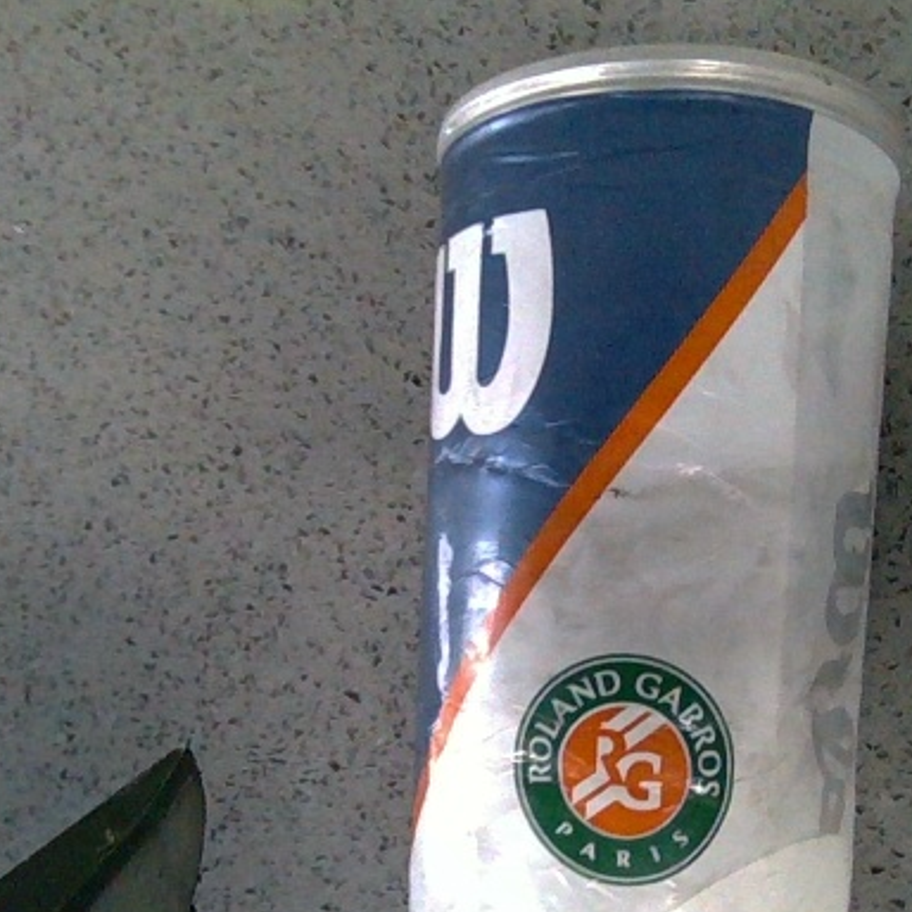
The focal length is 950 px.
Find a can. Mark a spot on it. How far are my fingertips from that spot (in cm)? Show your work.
Where the fingertips would meet: at (576, 784), depth: about 10.0 cm
Can: at (661, 281), depth: about 12.0 cm
Forward = object depth - fingertip depth = 12.0 - 10.0 = 2.0 cm
Right of the fingertips: about 1.2 cm
Down from the fingertips: about -6.0 cm
Distance = sqrt(forward^2 + right^2 + down^2) = sqrt(2.0^2 + 1.2^2 + (-6.0)^2) = 6.4 cm
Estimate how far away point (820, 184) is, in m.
0.123
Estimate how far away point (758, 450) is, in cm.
12.4
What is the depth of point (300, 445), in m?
0.225
